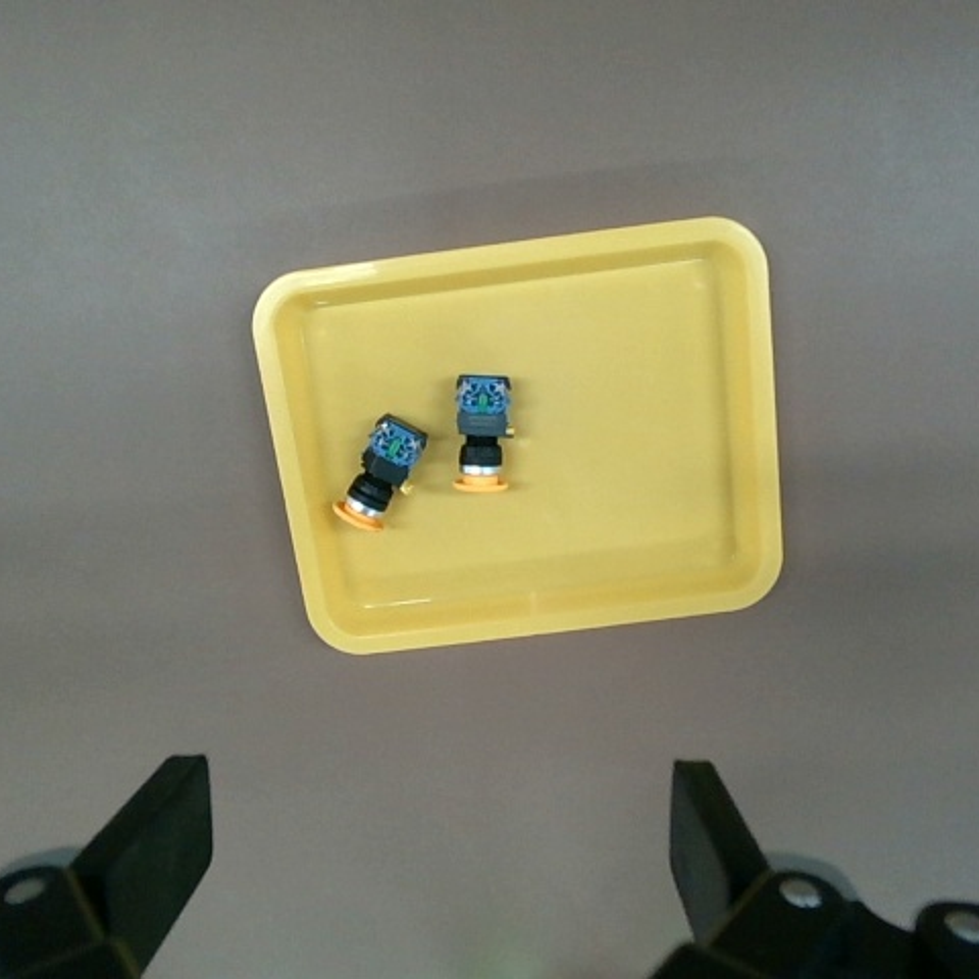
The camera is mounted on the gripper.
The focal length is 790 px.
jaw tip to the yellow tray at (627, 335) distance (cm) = 42.1
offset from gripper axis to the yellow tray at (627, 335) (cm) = 9.9 to the right and 12.3 up
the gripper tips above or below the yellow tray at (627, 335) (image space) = below
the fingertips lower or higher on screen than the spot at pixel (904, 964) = higher
